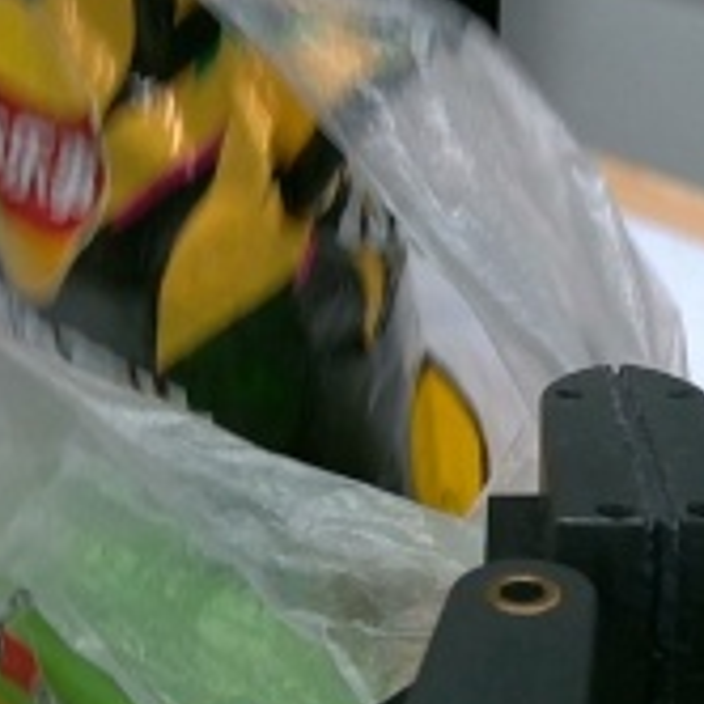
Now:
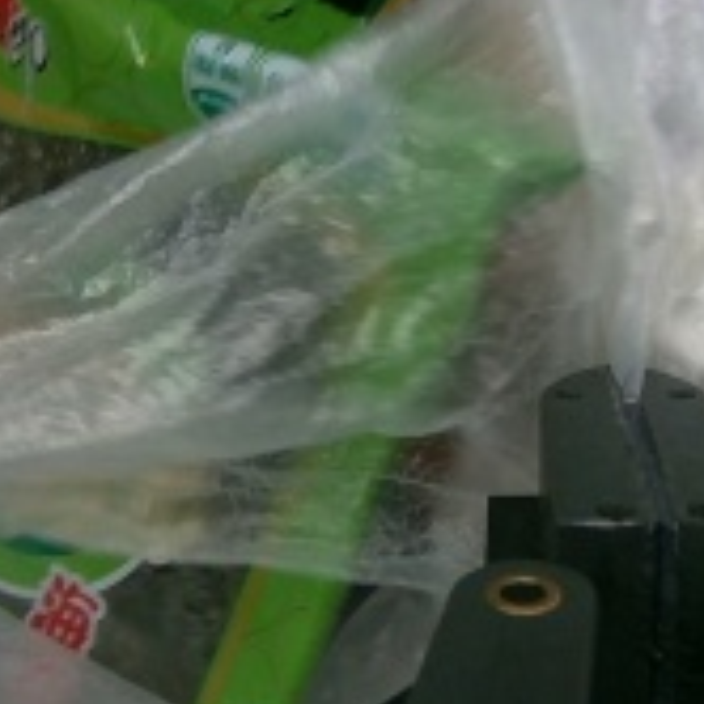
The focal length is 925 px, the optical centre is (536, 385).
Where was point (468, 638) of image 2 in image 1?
on the gripper
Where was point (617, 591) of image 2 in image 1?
on the gripper
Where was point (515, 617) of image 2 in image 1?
on the gripper
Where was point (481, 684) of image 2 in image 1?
on the gripper
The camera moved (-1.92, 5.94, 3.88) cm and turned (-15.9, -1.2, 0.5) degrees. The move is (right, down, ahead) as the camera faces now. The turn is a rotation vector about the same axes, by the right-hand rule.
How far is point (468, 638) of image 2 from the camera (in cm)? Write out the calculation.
In image 1: it moves with the camera, so can't triangulate
Estimated depth ≈ 6.4 cm
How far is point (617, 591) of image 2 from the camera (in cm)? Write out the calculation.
In image 1: it moves with the camera, so can't triangulate
Estimated depth ≈ 7.6 cm
